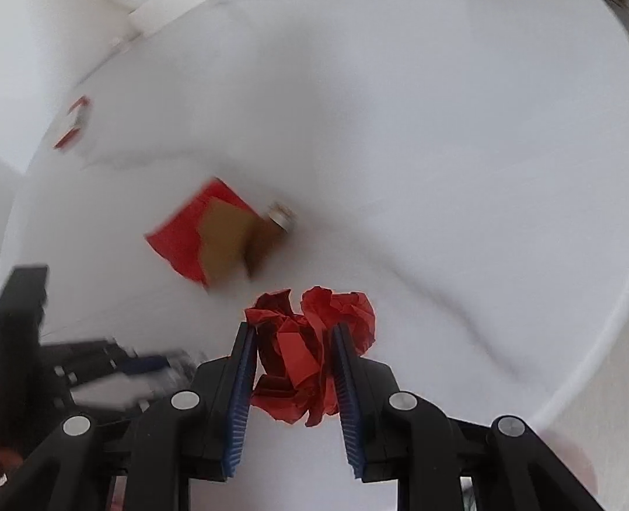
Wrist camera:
The 3D distance between the table located at (469, 94) and the surface at (500, 282) comes to 18.6 centimeters.
Between the surface at (407, 97) and the surface at (140, 210), the distance is 34.4 centimeters.
The z-distance from the camera to the table located at (469, 94) is 30.0 centimeters.
The range from the camera to the surface at (140, 210) is 42.1 centimeters.
The distance between the lens and the surface at (407, 97) is 32.6 centimeters.
